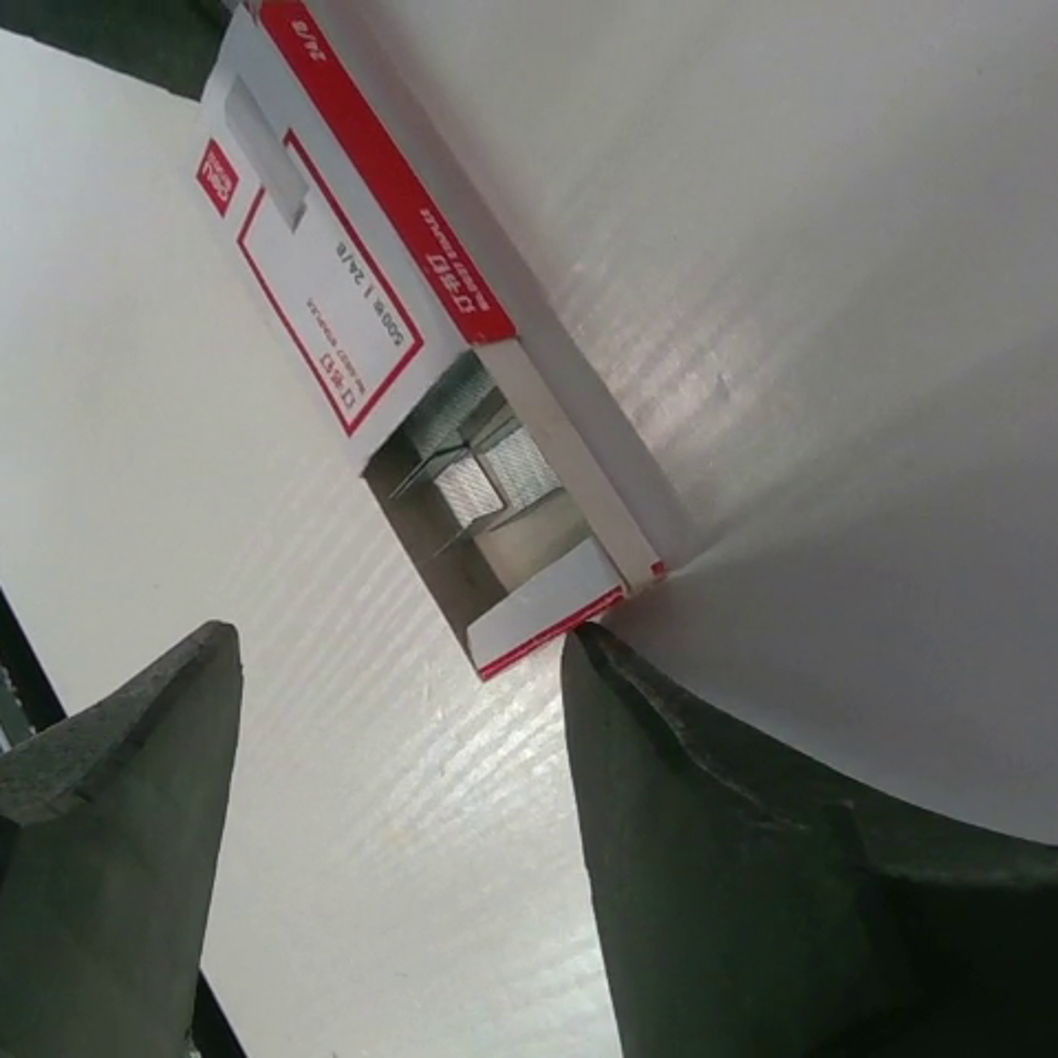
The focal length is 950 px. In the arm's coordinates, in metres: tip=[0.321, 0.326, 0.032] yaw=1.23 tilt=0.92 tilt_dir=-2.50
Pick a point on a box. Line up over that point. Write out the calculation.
Box: pixel (523, 494)
Where the gripper would land: (466, 606)
Gap right in the image ≈ 0.009 m
Gap up in the image ≈ 0.022 m
Image right, in the arm's axes = (cos(yaw), sin(yaw)) = (cos(1.23), sin(1.23)) = (0.334, 0.942)
Image up, in the arm's axes = (-sin(yaw), cos(yaw)) = (-0.942, 0.334)
Move = gap right * image right + gap up * image up = 0.009 * (0.334, 0.942) + 0.022 * (-0.942, 0.334) = (-0.018, 0.016) m
New position = tip + move = (0.321, 0.326) + (-0.018, 0.016) = (0.303, 0.342) m
Distance to move = sqrt((-0.018)^2 + 0.016^2) = 0.024 m
Already lined up (within 0.02 m)? 0.024 >= 0.02, so no
